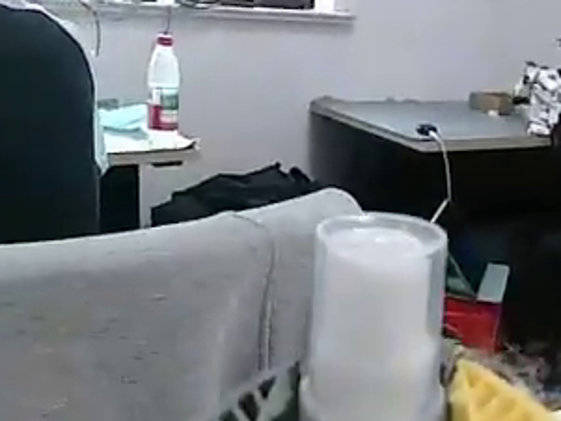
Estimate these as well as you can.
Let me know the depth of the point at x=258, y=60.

Approximately 2.9 meters.

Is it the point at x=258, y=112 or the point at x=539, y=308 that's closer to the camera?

The point at x=539, y=308.

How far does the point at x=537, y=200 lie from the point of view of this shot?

Approximately 2.7 meters.

